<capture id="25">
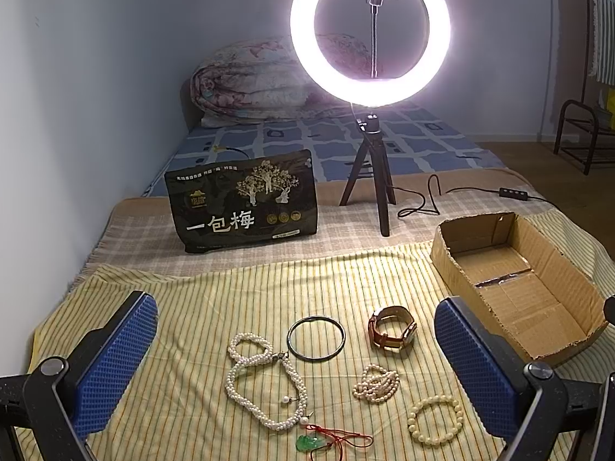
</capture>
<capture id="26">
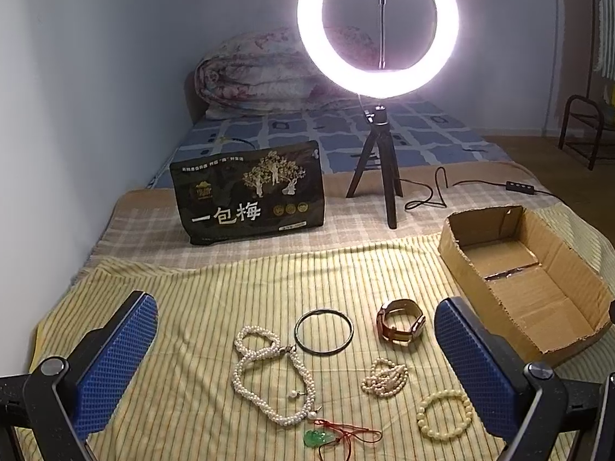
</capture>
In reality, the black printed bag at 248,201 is fourteen centimetres wide.
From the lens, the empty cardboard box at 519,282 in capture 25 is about forty-one centimetres away.
